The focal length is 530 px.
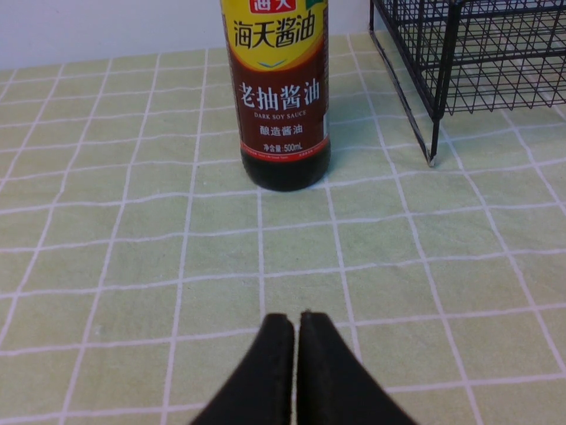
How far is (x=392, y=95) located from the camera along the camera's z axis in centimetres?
45.9

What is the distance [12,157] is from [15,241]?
106 millimetres

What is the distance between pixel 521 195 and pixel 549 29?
0.260m

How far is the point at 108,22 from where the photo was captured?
531mm

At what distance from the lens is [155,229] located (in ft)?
1.147

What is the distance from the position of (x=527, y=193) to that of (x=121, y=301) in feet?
0.873

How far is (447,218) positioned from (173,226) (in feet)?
0.584

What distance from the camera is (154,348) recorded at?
280 mm

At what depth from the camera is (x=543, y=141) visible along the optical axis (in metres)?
0.393

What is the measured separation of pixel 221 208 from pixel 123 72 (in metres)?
0.239

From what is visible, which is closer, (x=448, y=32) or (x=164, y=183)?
(x=448, y=32)

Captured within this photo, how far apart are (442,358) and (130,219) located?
0.708 ft

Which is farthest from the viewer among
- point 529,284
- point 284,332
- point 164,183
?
point 164,183

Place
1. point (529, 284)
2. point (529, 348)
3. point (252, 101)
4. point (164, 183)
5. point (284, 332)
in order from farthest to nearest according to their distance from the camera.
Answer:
1. point (164, 183)
2. point (252, 101)
3. point (529, 284)
4. point (529, 348)
5. point (284, 332)

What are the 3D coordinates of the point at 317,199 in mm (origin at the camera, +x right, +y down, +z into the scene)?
(24, -9, 363)

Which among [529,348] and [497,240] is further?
[497,240]

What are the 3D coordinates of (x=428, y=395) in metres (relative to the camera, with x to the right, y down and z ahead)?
(0.068, 0.086, 0.250)

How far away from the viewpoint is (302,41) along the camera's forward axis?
12.02 inches

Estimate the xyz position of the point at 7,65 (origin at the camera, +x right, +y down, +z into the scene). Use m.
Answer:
(-0.281, -0.150, 0.549)

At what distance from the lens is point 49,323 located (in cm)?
29.6

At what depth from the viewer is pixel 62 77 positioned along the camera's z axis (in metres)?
0.526

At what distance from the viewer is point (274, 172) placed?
360mm
